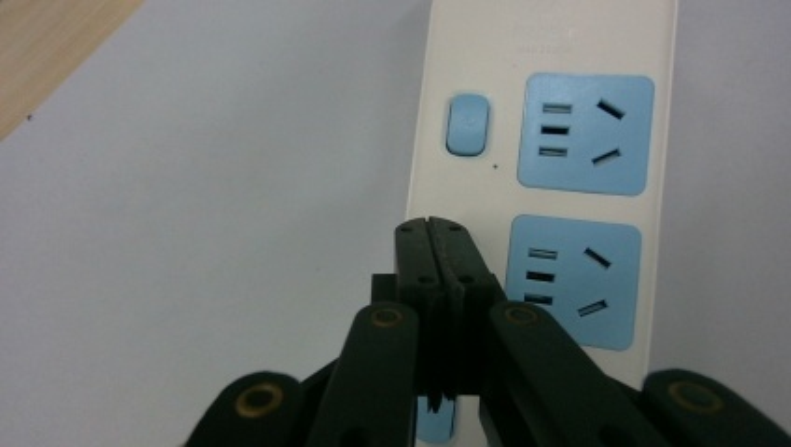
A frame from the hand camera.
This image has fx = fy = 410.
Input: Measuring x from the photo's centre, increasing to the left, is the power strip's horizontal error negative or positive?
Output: negative
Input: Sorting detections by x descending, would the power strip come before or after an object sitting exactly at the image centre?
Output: before
